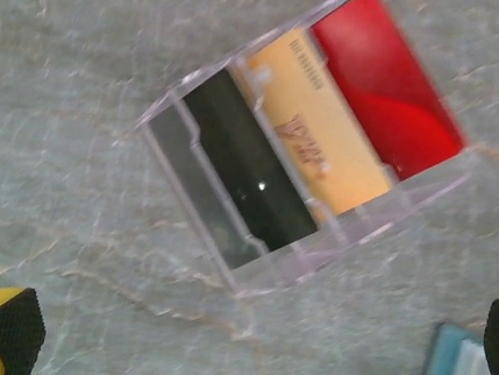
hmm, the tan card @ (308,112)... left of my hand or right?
right

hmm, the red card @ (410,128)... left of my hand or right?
right

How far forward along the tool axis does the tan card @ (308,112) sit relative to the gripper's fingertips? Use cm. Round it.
13 centimetres

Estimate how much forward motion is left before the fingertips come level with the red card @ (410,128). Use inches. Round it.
5 inches

